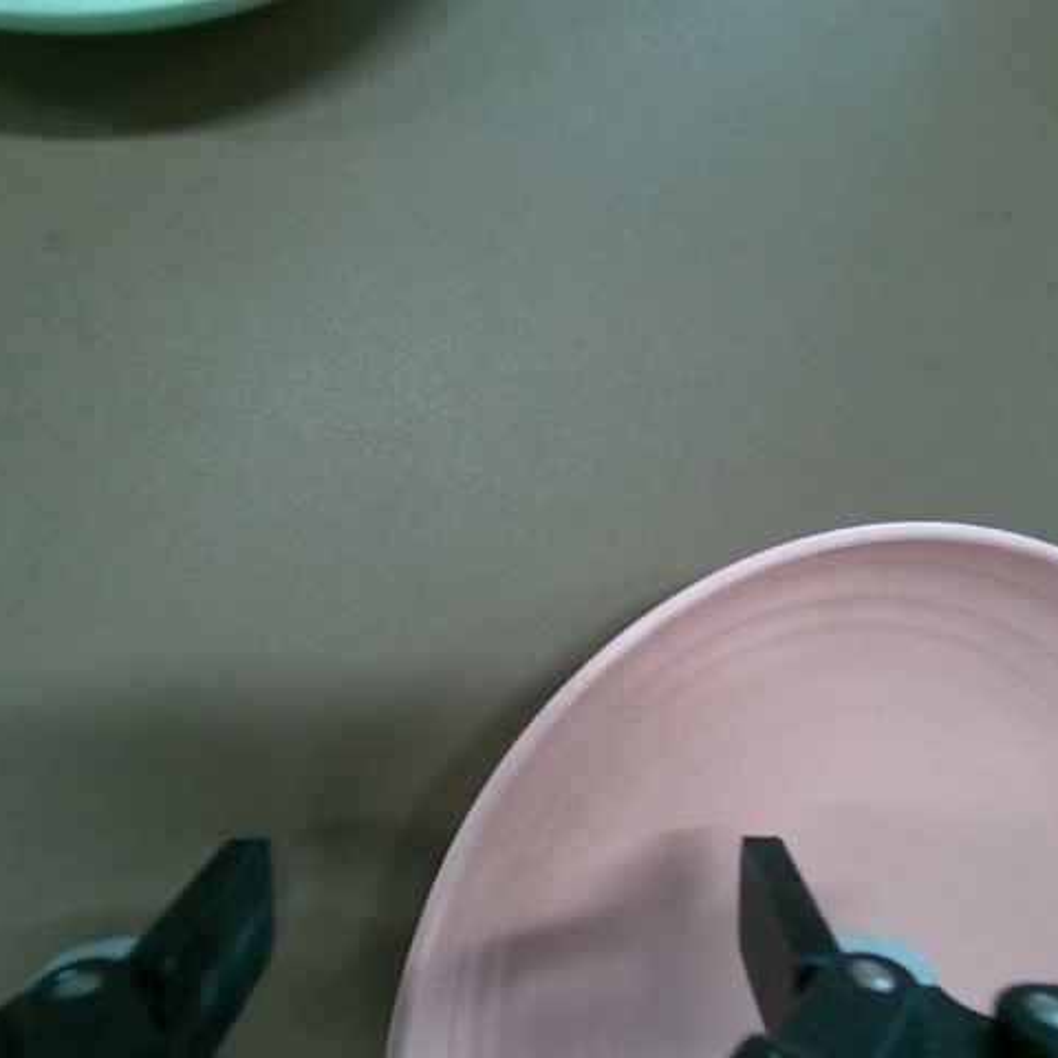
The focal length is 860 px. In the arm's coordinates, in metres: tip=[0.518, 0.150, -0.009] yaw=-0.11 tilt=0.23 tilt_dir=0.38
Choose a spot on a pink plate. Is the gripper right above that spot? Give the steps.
Pink plate: at (997, 754)
Where the gripper would land: (506, 861)
Gap right in the image ≈ 0.106 m
Gap up in the image ≈ 0.015 m
Image right, in the arm's axes = (cos(yaw), sin(yaw)) = (cos(-0.11), sin(-0.11)) = (0.994, -0.110)
Image up, in the arm's axes = (-sin(yaw), cos(yaw)) = (0.110, 0.994)
Move = gap right × image right + gap up × image up = 0.106 × (0.994, -0.110) + 0.015 × (0.110, 0.994) = (0.107, 0.003) m
New position = tip + move = (0.518, 0.150) + (0.107, 0.003) = (0.625, 0.153) m
Length of the move = √(0.107² + 0.003²) = 0.107 m
Lined up (within 0.02 m)? 0.107 ≥ 0.02, so no
